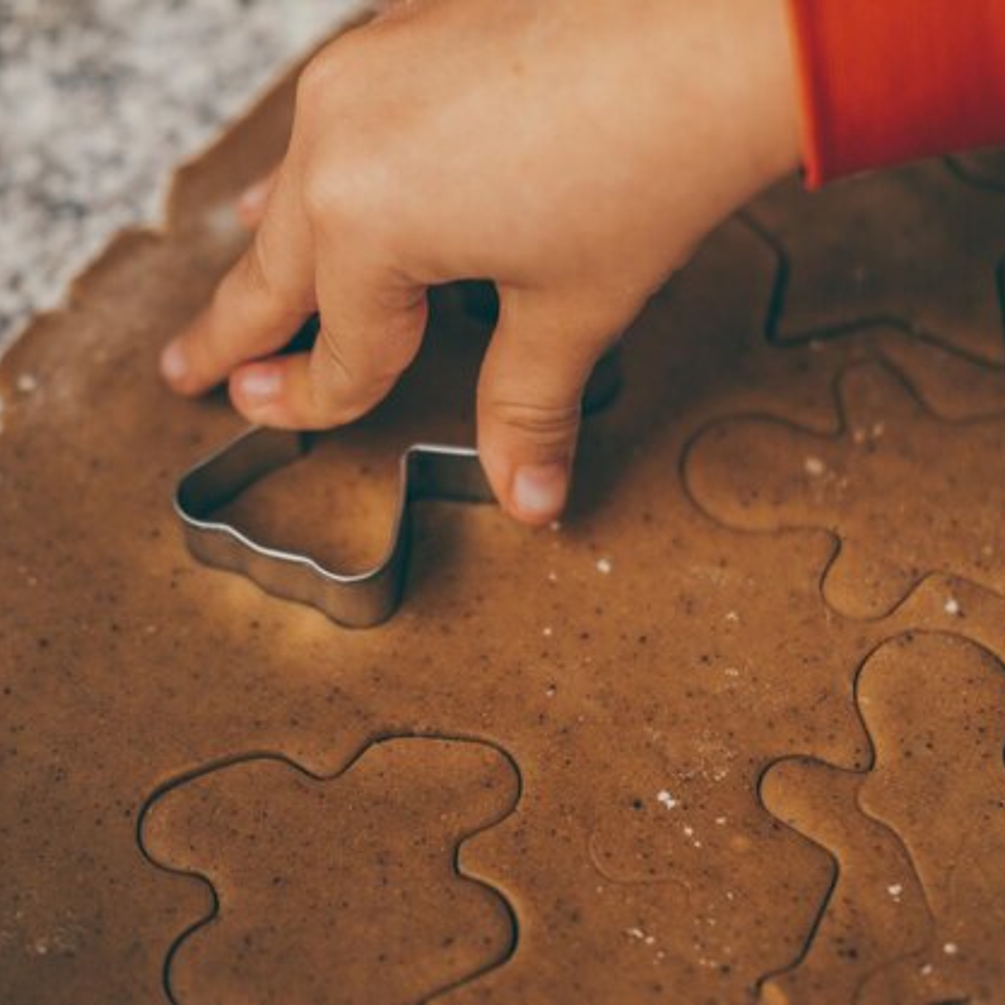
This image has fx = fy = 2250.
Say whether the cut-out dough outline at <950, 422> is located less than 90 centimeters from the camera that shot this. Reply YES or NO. YES
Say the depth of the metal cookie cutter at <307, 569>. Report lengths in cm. 37.5 centimeters from the camera.
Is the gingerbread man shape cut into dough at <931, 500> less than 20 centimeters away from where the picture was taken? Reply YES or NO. NO
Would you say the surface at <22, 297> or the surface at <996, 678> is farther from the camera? The surface at <22, 297>.
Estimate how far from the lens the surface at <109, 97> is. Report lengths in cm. The camera is 45.4 centimeters from the surface at <109, 97>.
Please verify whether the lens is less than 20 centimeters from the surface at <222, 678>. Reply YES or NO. NO
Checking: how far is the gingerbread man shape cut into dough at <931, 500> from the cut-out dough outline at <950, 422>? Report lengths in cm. 1.7 centimeters or so.
